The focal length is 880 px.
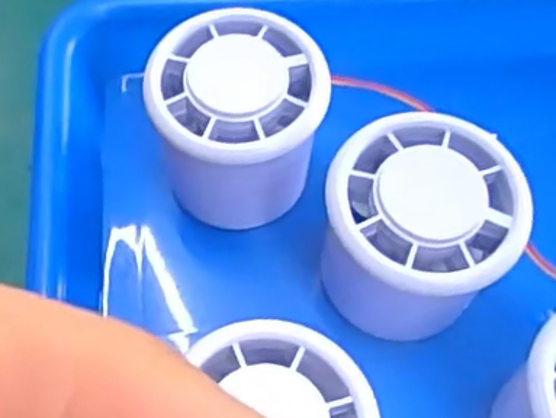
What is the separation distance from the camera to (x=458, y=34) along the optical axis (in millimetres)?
334

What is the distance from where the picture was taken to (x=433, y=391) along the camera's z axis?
0.949ft

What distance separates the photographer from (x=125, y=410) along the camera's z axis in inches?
5.49

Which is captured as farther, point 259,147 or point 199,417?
point 259,147

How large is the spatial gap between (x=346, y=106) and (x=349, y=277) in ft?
0.18

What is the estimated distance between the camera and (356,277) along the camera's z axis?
29.5 centimetres

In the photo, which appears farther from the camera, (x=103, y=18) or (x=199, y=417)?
(x=103, y=18)

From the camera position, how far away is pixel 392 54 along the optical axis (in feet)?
1.11

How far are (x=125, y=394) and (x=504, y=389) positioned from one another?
16.7cm

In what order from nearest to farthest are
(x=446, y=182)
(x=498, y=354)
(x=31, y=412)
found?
1. (x=31, y=412)
2. (x=446, y=182)
3. (x=498, y=354)

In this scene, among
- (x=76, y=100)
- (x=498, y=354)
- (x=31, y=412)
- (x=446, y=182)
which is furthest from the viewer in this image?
(x=76, y=100)

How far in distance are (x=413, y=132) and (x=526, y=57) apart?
9.6 centimetres

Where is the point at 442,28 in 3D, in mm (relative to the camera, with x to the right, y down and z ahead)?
(60, -67, 333)

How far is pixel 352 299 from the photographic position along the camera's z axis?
0.971 feet

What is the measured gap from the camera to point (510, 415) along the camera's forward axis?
275 mm

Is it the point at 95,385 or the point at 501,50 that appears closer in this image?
the point at 95,385

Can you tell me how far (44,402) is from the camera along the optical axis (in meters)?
0.14

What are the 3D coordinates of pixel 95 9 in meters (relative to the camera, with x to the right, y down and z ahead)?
(-0.067, -0.074, 0.318)

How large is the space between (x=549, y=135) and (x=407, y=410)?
11.8 centimetres

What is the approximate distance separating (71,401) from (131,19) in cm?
20.7

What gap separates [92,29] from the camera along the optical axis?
0.32 meters

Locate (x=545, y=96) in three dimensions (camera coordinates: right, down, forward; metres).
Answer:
(0.099, -0.042, 0.338)

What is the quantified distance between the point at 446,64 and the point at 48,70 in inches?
5.84
